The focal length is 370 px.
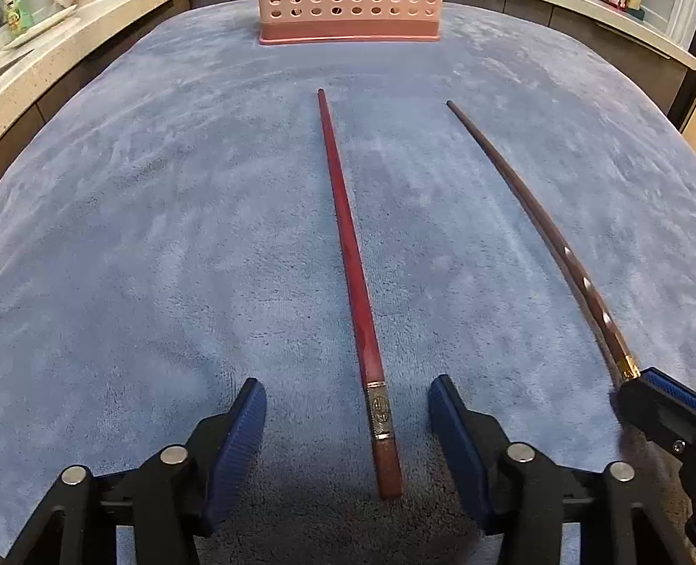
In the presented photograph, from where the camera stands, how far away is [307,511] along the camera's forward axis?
9.9cm

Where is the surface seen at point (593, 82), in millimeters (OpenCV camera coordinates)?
(286, -233, 304)

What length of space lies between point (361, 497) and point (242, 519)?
0.040 m

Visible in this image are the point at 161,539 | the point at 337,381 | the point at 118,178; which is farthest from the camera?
the point at 118,178

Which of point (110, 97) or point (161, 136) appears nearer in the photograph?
point (161, 136)

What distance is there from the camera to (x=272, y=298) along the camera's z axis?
14.2 cm

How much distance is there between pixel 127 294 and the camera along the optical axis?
0.140 m

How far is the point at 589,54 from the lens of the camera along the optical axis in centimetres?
37.7

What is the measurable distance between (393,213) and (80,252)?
16.2cm

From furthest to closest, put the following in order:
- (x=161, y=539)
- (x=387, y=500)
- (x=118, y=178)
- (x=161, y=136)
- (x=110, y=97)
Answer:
(x=110, y=97), (x=161, y=136), (x=118, y=178), (x=387, y=500), (x=161, y=539)

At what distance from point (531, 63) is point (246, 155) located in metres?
0.323

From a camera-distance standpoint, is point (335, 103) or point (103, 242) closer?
point (103, 242)

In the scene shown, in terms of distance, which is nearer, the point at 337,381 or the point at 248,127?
the point at 337,381

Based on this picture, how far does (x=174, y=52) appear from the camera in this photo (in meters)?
0.300

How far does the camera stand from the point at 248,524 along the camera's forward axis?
3.76 inches

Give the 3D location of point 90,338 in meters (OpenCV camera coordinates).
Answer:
(-0.111, 0.024, 0.127)

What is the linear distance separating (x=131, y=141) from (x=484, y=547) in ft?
0.950

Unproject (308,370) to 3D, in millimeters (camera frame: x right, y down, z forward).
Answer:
(-14, 31, 126)

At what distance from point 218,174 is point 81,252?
0.086m

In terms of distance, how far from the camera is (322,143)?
0.197 m

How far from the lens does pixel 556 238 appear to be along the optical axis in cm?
16.4

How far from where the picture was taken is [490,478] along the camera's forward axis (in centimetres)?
6.8

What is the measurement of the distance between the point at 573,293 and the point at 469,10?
51.1 centimetres
